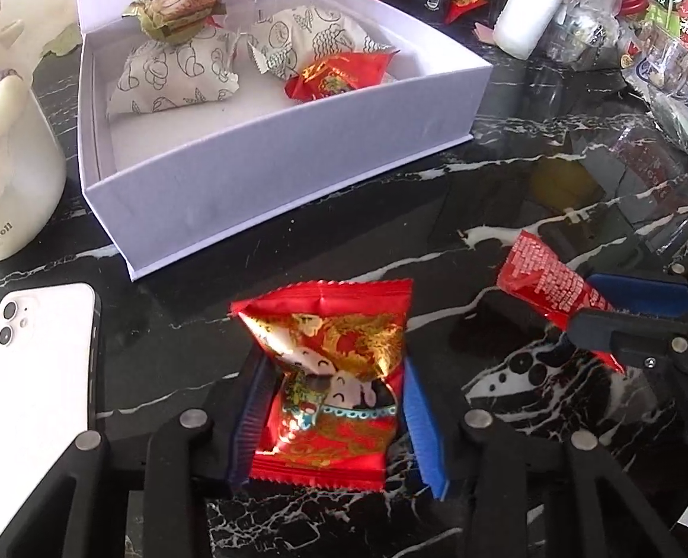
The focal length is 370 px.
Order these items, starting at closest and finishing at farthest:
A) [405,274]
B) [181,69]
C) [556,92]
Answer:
1. [405,274]
2. [181,69]
3. [556,92]

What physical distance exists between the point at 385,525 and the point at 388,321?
8.2 cm

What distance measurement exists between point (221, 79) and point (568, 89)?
0.35 metres

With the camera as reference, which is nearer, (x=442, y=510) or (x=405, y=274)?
(x=442, y=510)

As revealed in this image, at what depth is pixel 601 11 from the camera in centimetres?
24.9

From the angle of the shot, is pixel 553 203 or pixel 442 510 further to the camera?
pixel 553 203

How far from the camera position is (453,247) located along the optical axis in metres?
0.18

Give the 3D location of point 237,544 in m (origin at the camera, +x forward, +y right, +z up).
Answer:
(0.106, -0.039, -0.101)

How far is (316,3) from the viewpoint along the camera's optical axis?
0.920 feet

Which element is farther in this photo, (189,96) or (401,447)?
(189,96)

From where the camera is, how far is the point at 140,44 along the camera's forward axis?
0.749ft

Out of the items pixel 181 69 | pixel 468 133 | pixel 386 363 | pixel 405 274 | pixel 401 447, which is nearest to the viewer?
pixel 386 363

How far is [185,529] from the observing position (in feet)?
0.15

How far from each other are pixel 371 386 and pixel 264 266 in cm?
8.6

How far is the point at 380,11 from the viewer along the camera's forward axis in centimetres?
22.6

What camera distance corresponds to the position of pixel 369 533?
0.11m

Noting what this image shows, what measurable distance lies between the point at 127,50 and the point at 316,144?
23.1 centimetres

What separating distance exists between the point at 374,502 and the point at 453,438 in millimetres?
68

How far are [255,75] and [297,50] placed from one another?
4.5 cm

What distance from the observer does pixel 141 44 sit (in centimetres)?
22.9

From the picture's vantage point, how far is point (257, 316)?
10.3 cm

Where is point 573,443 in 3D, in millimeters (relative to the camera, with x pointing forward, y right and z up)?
(65, 52, -39)

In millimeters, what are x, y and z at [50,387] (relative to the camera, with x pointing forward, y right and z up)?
(117, -129, -51)
